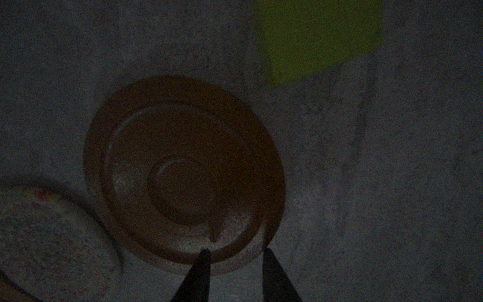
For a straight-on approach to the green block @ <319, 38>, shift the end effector 2.4 cm to the right and 9.5 cm up.
